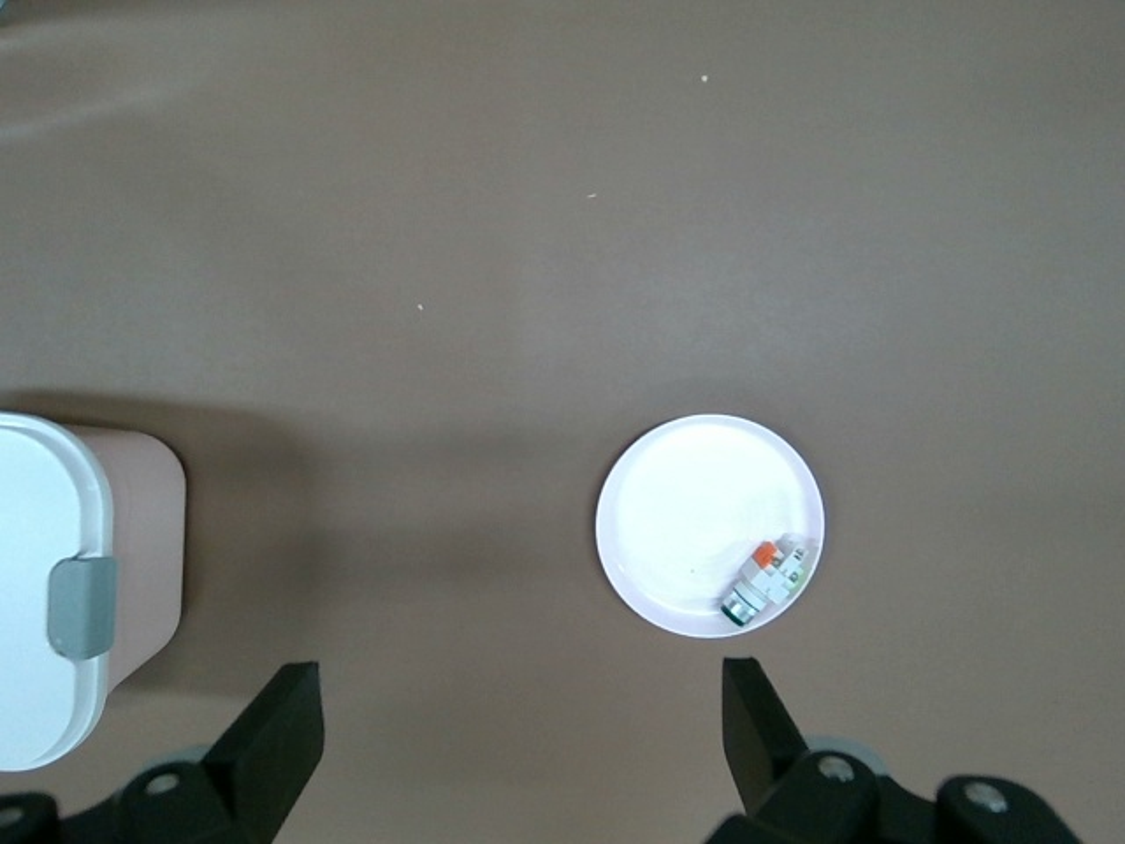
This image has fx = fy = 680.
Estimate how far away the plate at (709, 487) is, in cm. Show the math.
Actual size ≈ 18.5 cm
Edge pixels: (596, 526), (823, 526)
Size in pixels = 823 − 596 = 227 px
Depth = focal length × actual size ÷ size in pixels = 680 × 18.5 ÷ 227 = 55.4 cm
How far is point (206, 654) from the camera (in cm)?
59.5
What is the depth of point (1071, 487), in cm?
55.4
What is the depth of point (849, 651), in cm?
57.1
